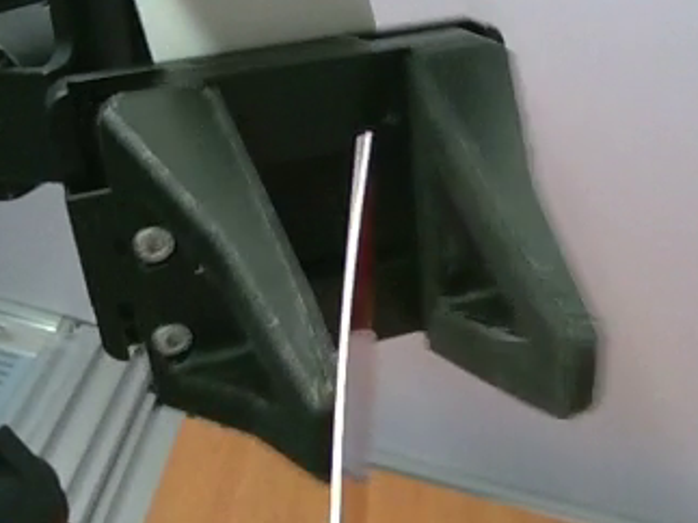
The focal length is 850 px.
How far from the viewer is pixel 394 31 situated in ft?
0.622

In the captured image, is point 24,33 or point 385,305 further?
point 24,33

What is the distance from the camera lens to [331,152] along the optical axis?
7.03 inches

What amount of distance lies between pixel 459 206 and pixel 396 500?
565 mm

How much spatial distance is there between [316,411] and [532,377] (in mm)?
41

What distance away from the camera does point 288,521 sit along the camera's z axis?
63.4 cm

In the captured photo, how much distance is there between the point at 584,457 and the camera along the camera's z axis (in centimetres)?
77.1

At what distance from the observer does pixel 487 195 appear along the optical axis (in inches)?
5.75

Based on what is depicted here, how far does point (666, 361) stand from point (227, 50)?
0.619 metres

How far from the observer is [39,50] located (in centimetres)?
26.5

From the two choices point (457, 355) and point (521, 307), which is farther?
point (457, 355)

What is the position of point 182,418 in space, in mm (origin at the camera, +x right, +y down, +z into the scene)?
(-138, 130, 700)

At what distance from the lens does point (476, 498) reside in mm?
761

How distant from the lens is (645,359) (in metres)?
0.711

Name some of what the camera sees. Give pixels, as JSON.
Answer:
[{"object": "card", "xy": [346, 387]}]

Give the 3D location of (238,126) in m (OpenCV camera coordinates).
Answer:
(-0.022, -0.027, 0.169)

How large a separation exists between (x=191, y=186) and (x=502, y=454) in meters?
0.684
